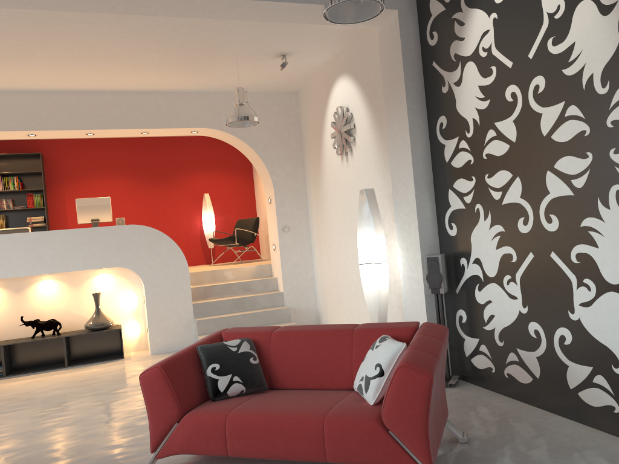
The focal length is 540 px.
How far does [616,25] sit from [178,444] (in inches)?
137

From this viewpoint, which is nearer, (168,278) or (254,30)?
(254,30)

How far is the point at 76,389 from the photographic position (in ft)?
18.3

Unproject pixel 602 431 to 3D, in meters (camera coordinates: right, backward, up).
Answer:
(1.82, -3.32, -1.23)

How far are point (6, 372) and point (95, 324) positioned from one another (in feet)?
3.78

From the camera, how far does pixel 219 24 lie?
17.1ft

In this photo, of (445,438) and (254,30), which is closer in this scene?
(445,438)

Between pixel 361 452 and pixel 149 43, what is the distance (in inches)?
179

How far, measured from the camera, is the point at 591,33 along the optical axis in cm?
315

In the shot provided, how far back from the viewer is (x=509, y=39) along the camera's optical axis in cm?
378

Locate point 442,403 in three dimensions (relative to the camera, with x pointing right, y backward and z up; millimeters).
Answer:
(817, -3287, -1054)

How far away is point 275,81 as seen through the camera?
23.9 feet

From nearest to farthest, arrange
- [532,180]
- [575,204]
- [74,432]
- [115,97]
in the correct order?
[575,204], [532,180], [74,432], [115,97]

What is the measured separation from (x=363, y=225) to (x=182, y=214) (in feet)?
19.1

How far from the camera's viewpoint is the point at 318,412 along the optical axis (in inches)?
117

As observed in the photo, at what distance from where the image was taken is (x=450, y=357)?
15.7ft

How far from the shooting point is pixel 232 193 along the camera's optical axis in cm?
1058

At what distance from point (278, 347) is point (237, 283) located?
4162 mm

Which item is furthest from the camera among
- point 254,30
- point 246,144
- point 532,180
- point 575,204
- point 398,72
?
point 246,144

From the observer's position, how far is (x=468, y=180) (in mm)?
4340

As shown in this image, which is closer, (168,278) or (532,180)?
(532,180)

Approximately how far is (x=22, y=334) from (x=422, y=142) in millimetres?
5639

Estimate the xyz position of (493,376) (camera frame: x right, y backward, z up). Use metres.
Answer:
(1.46, -4.26, -1.15)
